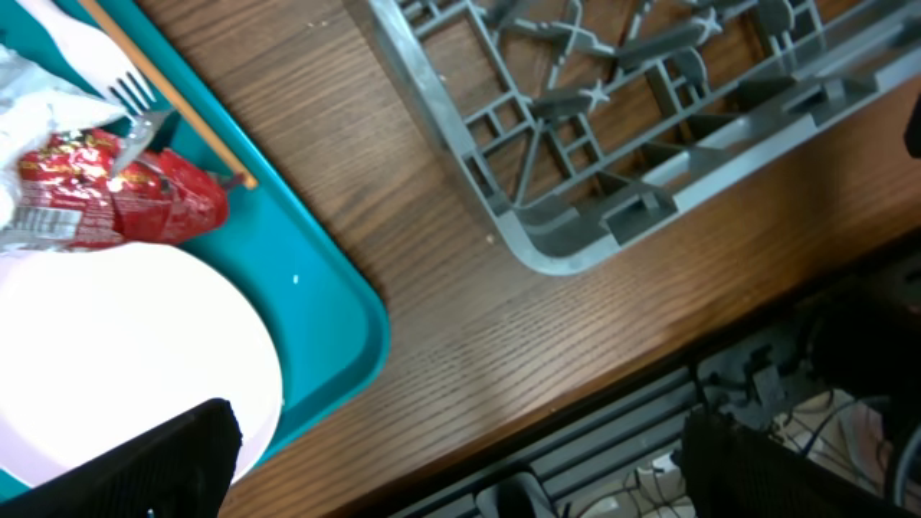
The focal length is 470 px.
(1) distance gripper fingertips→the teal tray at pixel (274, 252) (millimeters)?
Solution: 224
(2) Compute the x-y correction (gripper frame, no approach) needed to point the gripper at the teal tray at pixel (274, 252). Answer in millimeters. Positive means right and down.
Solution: [-114, 49]
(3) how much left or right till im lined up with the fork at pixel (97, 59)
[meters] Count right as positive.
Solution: -0.191
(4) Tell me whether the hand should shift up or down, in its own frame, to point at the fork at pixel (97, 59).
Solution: up
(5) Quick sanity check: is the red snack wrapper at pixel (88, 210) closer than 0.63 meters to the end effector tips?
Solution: yep
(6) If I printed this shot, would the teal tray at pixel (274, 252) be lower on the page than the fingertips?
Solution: nope
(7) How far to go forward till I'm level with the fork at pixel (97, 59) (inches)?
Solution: 7.6
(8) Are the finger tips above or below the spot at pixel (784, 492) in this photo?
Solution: above
